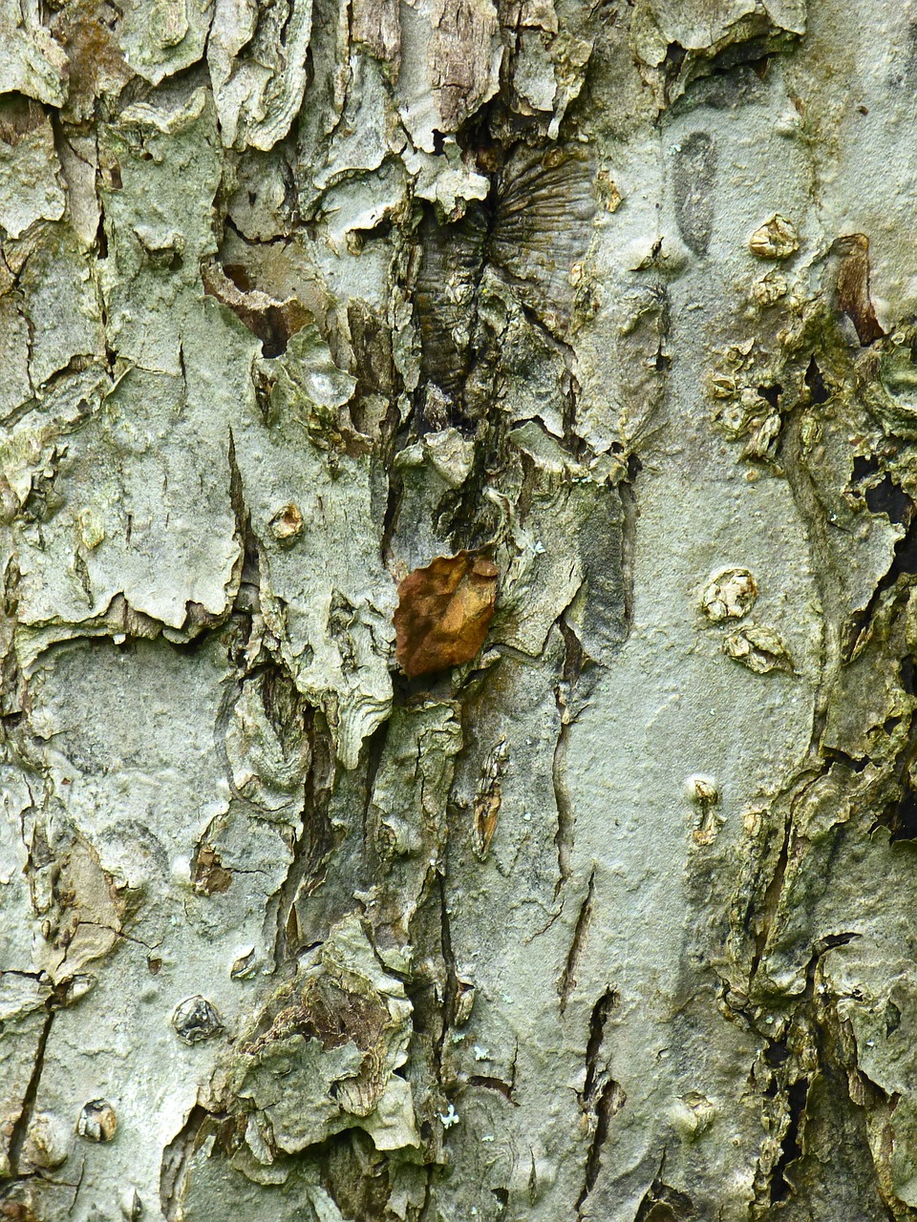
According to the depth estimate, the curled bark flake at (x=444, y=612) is 25.6 cm from the camera.
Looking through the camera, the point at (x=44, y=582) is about 25.1 cm away.
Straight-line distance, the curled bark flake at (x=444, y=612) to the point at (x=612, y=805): 4.6 cm.
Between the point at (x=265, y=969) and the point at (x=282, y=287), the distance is 12.2 cm.
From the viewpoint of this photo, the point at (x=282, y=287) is 25.2 cm away.
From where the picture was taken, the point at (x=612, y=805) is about 25.7 cm away.
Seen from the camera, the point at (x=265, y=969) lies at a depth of 25.6 cm.
